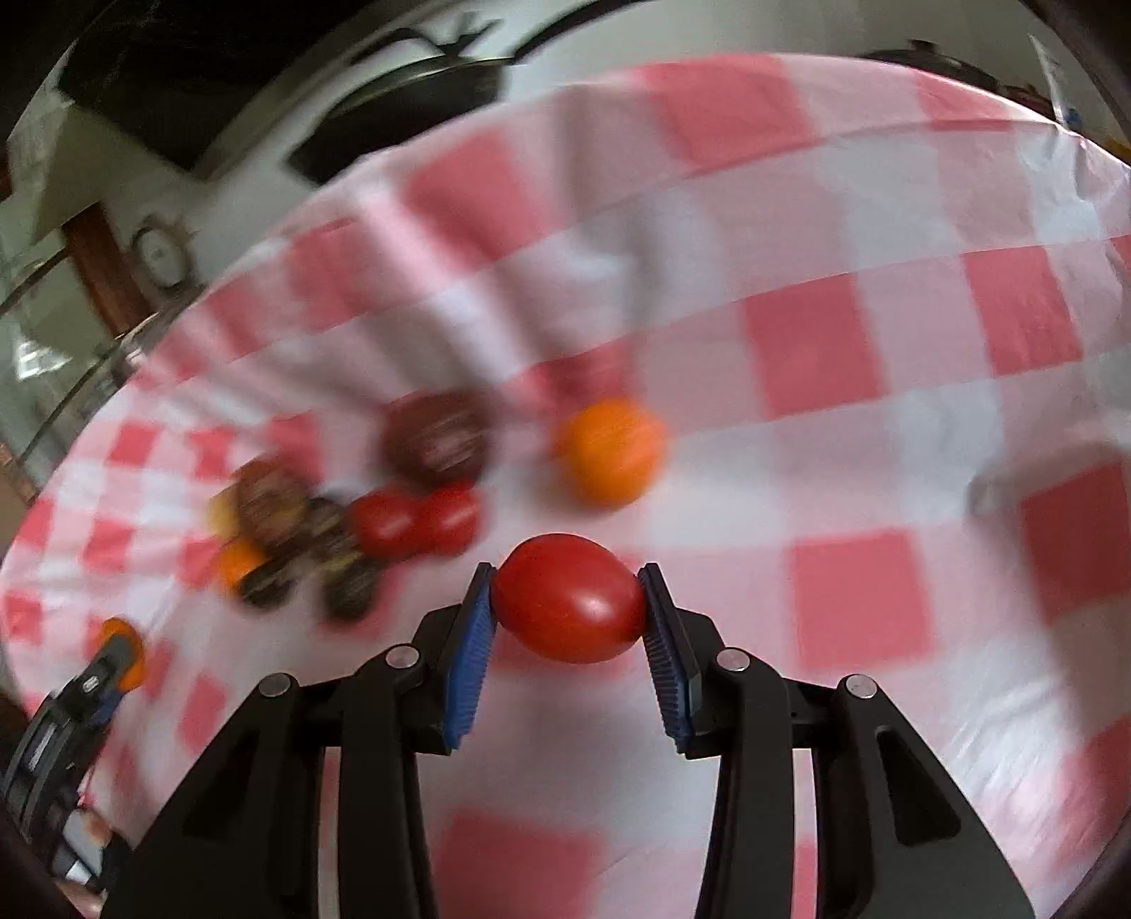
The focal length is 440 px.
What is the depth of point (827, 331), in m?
0.153
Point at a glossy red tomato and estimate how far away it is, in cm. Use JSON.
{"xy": [382, 518], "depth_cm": 19.7}
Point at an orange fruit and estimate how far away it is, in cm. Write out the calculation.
Pixel: (614, 445)
Endpoints: (569, 478), (662, 424)
Span in pixels = √((662 − 569)² + (478 − 424)²) = 108 px
Actual span ≈ 4.6 cm
Depth = focal length × actual span ÷ span in pixels = 440 × 4.6 ÷ 108 = 18.7 cm
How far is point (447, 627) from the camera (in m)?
0.090
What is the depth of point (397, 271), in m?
0.171
